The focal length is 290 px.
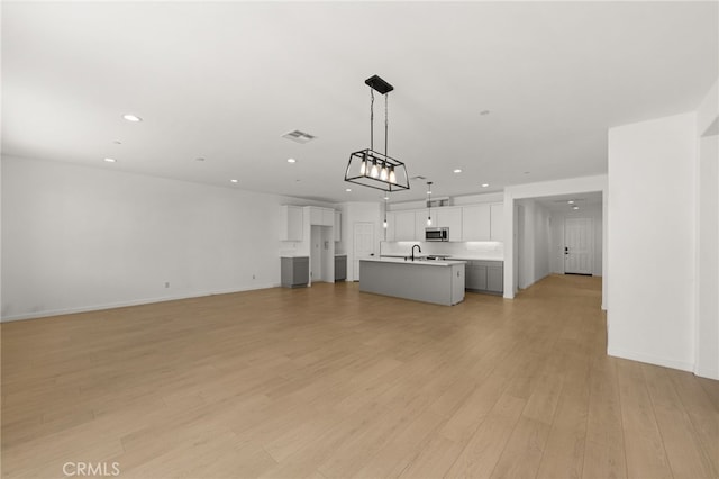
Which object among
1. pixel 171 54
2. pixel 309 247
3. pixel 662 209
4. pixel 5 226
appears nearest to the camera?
pixel 171 54

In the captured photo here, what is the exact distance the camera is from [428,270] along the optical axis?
6602 millimetres

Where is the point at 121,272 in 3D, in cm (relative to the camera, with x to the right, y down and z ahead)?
(-516, 72, 623)

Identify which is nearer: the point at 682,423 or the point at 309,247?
the point at 682,423

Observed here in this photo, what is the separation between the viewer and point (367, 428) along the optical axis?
85.1 inches

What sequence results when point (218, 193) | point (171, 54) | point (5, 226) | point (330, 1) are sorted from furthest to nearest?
point (218, 193) → point (5, 226) → point (171, 54) → point (330, 1)

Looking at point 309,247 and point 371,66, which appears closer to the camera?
point 371,66

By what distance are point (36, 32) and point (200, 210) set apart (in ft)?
18.9

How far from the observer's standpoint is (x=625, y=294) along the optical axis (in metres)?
3.54

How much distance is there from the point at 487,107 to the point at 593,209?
11.2m

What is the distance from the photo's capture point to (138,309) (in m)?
5.96

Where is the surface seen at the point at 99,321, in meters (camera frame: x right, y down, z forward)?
(-4.64, 1.45, 5.12)

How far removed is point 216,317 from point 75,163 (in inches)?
163

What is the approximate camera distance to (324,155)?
485 centimetres

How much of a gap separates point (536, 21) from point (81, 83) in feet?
12.6

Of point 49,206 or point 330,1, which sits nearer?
point 330,1

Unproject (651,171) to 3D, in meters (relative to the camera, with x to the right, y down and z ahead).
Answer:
(3.47, -0.81, 3.42)

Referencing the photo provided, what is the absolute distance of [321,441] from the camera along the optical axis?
204 centimetres

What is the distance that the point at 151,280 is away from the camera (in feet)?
21.8

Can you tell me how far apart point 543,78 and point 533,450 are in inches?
116

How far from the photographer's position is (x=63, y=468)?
1.79 metres

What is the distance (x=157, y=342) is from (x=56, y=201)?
3970mm

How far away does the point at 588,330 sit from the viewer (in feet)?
15.3
